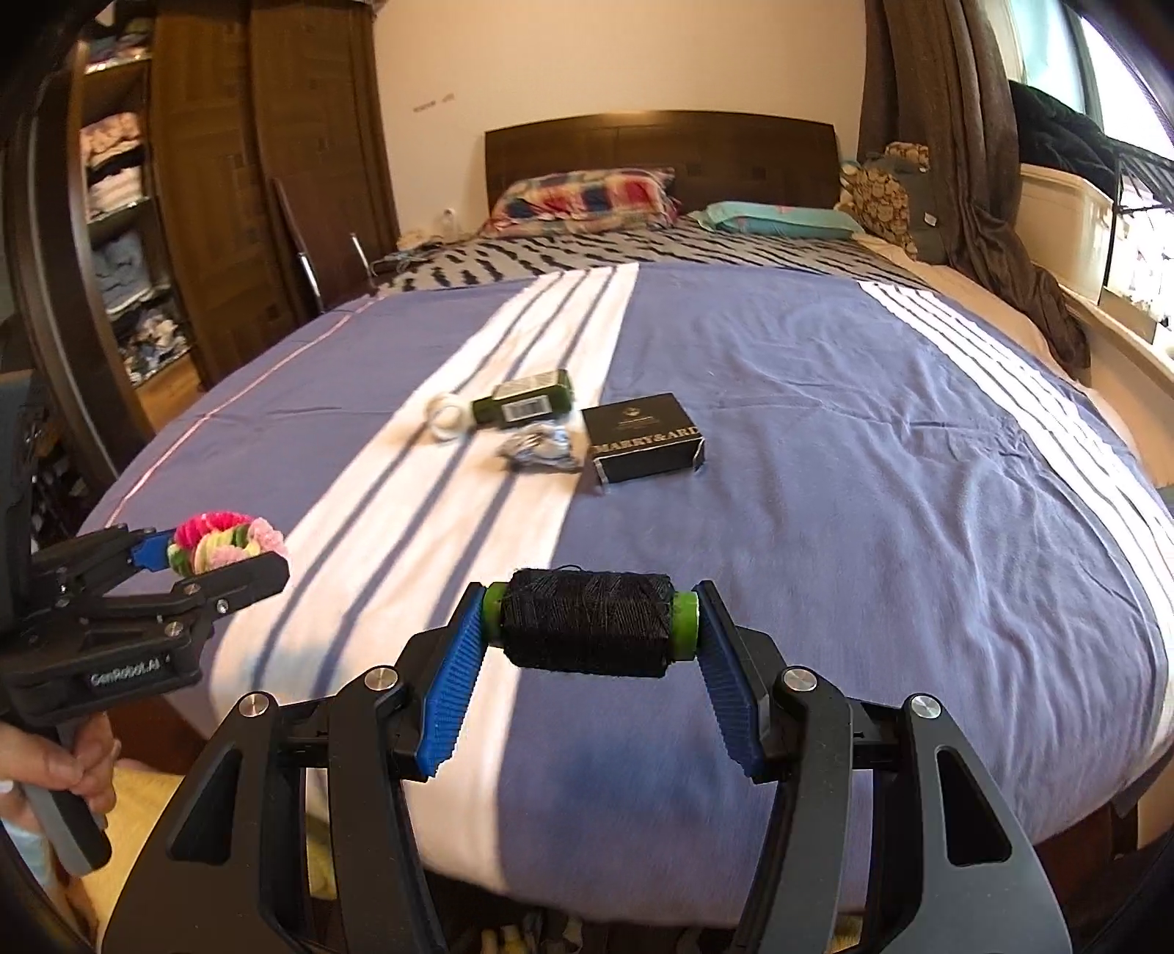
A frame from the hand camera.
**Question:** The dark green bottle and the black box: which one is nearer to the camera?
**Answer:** It's the black box.

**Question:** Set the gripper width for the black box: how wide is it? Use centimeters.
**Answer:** It measures about 7.0 cm.

